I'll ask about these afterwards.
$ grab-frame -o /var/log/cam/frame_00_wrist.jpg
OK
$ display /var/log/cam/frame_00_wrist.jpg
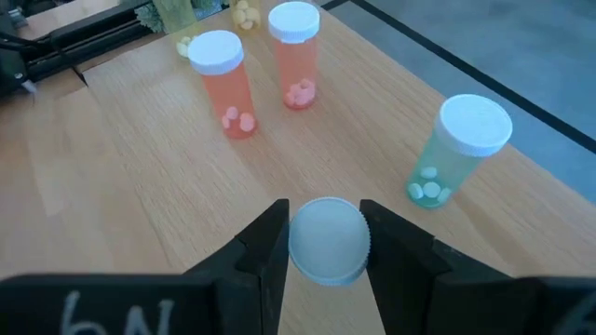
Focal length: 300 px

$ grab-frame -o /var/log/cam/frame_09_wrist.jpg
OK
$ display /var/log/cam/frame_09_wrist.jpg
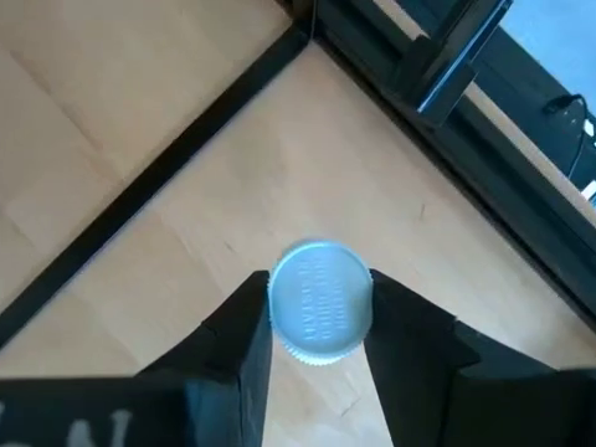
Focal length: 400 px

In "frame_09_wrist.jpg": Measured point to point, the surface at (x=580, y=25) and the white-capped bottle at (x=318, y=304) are one hundred twenty centimetres apart.
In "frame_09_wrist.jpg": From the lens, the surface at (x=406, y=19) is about fifteen centimetres away.
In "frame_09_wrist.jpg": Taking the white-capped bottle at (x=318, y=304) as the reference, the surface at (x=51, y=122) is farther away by eight centimetres.
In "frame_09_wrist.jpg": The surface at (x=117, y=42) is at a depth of seventeen centimetres.
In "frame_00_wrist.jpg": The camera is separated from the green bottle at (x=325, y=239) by nine centimetres.
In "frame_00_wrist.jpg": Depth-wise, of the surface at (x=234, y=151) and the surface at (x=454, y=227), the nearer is the surface at (x=454, y=227).
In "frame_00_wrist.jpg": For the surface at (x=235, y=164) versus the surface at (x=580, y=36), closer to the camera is the surface at (x=235, y=164).
